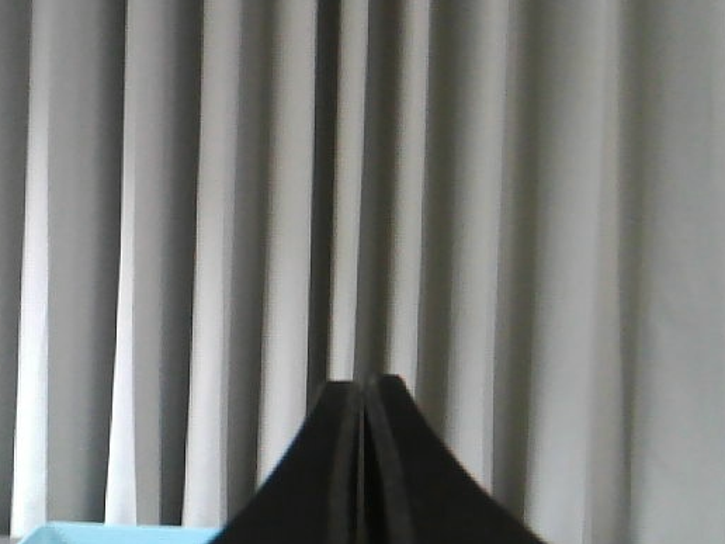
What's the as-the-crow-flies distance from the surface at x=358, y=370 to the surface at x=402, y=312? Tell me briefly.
The 3D distance between the surface at x=358, y=370 and the surface at x=402, y=312 comes to 0.091 meters.
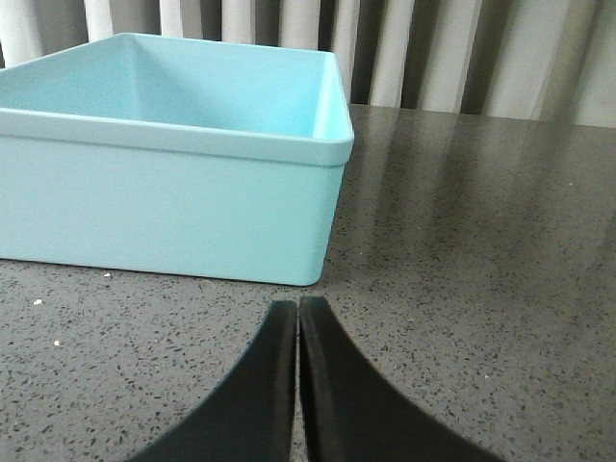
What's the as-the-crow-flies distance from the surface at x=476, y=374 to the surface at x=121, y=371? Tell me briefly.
The 3D distance between the surface at x=476, y=374 and the surface at x=121, y=371 comes to 0.184 meters.
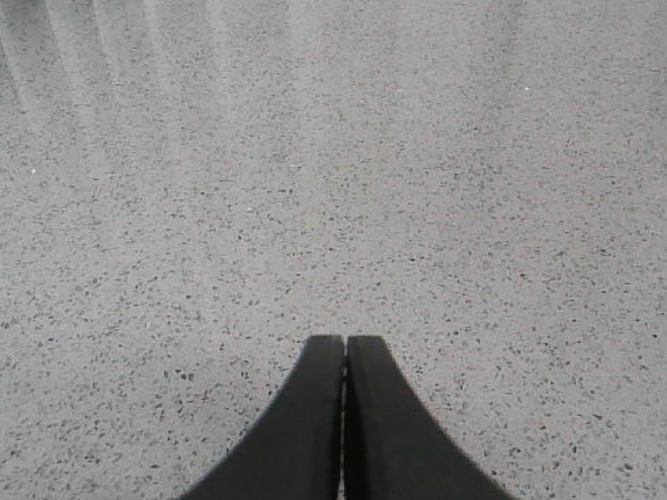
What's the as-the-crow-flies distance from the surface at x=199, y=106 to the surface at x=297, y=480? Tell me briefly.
The 3D distance between the surface at x=199, y=106 and the surface at x=297, y=480 comes to 0.437 meters.
